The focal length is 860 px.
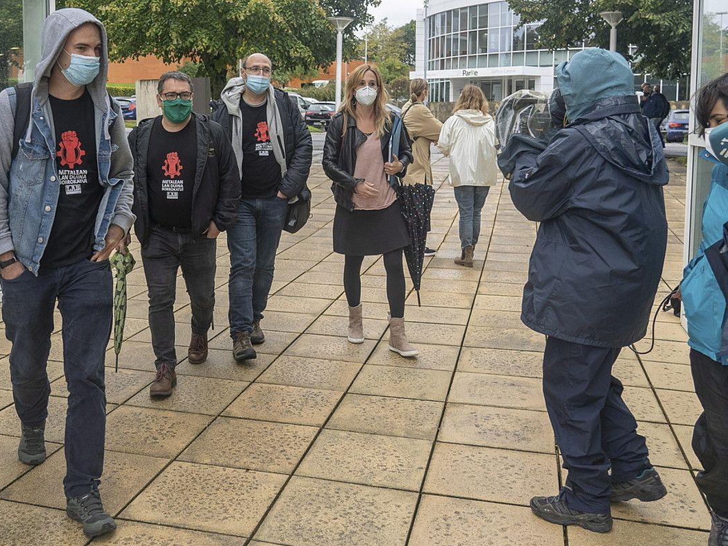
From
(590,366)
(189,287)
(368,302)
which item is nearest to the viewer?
(590,366)

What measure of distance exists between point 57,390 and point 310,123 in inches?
1488

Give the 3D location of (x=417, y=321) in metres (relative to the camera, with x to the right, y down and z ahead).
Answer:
(0.41, 0.37, 6.57)

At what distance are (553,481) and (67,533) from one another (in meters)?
2.01

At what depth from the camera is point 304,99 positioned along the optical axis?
141ft

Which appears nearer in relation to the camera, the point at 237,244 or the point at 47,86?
the point at 47,86

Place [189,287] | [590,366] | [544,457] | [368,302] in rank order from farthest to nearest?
[368,302] → [189,287] → [544,457] → [590,366]

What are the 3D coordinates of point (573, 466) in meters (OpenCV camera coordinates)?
(0.81, 0.75, 3.32)

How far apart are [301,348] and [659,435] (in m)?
2.45

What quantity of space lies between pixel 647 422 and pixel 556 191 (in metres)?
1.85

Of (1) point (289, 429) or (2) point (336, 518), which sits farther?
(1) point (289, 429)

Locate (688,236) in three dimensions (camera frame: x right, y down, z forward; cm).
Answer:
(244, -28, 638)

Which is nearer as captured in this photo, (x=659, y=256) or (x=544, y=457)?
(x=659, y=256)

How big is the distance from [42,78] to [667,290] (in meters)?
5.94

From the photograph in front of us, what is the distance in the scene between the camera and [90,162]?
3496 mm

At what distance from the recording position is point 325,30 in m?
24.9

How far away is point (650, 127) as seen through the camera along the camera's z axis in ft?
10.6

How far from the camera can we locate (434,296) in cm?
738

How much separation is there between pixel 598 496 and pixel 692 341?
2.59 feet

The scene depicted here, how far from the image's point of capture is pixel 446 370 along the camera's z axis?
17.5 feet

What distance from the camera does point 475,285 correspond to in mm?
7822

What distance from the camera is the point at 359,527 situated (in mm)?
3345

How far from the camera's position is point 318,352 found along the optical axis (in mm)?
5673
